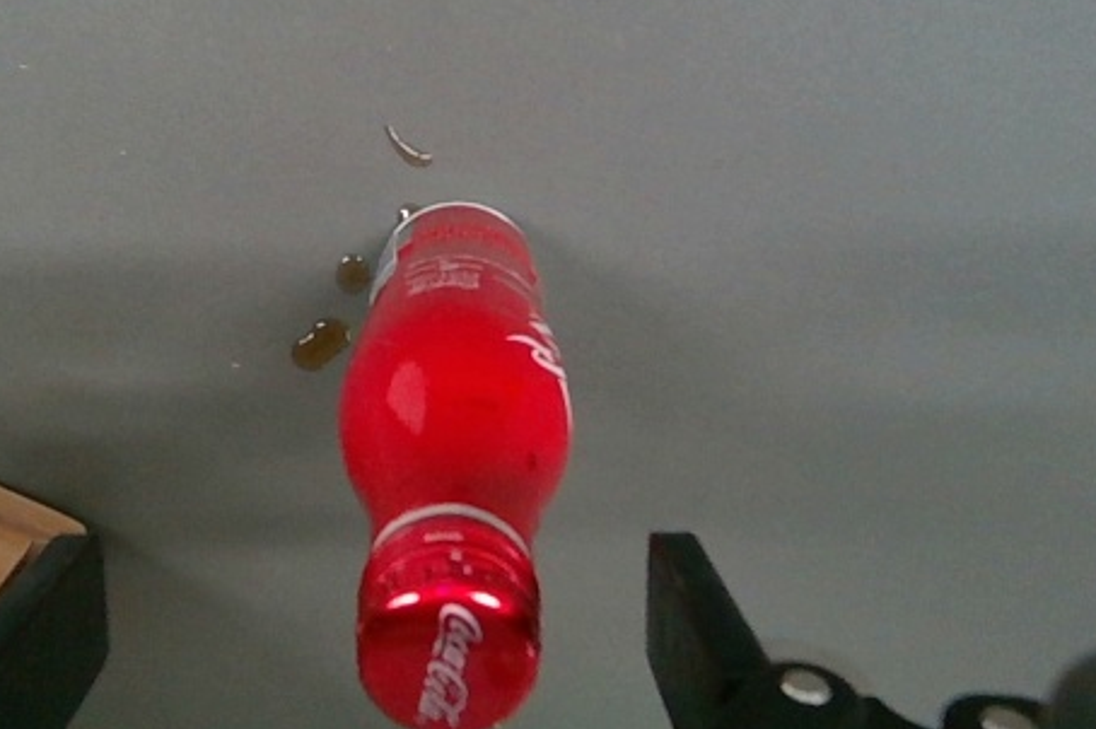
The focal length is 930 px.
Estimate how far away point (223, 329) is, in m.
0.32
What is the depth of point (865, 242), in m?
0.30
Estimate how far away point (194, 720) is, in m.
0.36
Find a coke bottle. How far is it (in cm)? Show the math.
Pixel: (455, 423)
Endpoints: (346, 470), (566, 470)
Size in the image = 566 - 346 = 220 px
Real size ≈ 4.4 cm
Depth = focal length * real size / size in the image = 930 * 4.4 / 220 = 18.6 cm
